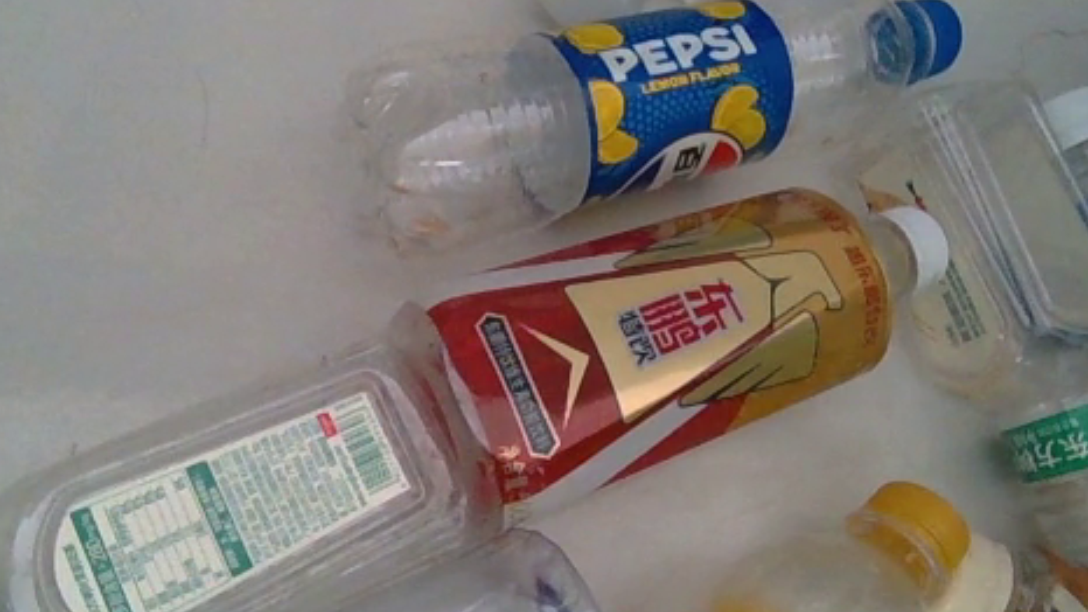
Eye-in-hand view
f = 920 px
Prompt: The green-printed label at <1079, 440> or the white label at <155, 545>: which is wider in real life?
Response: white label

Prompt: Assuming the white label at <155, 545> stays put, should the green-printed label at <1079, 440> be carried down or up in the picture to reach it?
Response: down

Prompt: Is the white label at <155, 545> found to the left or right of the white cap at <1079, 115> in this wrist-cam image?
Response: left

Prompt: Moving the blue Pepsi label at <689, 89> toward the white label at <155, 545>: is that a move to the left or to the right in this view?
Response: left

Prompt: The green-printed label at <1079, 440> stays put; to reach it, must the white label at <155, 545> move farther from the camera or closer to it?
Response: farther

Prompt: depth relative to the camera, the white cap at <1079, 115> vs the white label at <155, 545>: farther or closer?
Response: farther

